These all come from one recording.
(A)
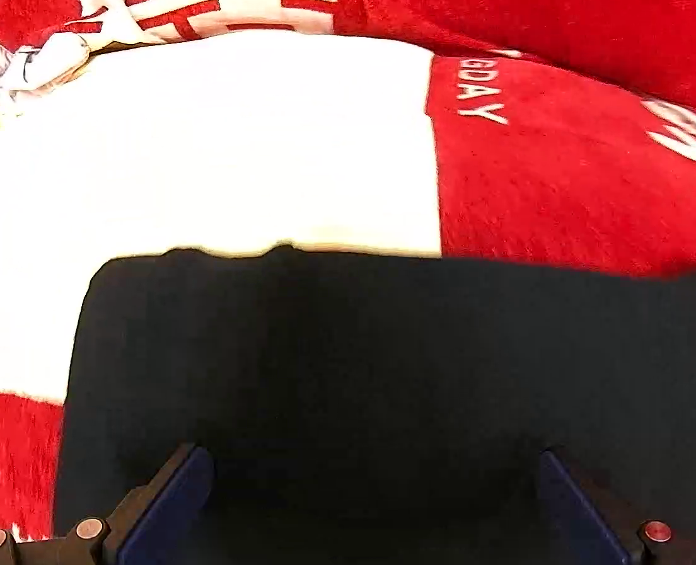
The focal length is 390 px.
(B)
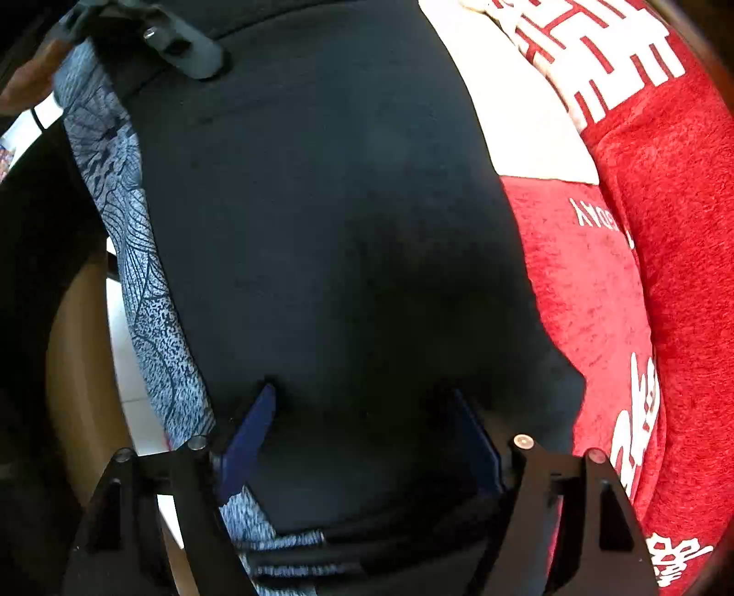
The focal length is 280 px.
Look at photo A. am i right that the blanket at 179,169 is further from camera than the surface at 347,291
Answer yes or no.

Yes.

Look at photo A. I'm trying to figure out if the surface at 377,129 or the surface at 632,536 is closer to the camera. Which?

The surface at 632,536.

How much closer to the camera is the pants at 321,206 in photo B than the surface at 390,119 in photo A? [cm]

13.9cm.

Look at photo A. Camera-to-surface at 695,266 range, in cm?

16.9cm.

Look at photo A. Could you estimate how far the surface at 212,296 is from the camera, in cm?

15.3cm.

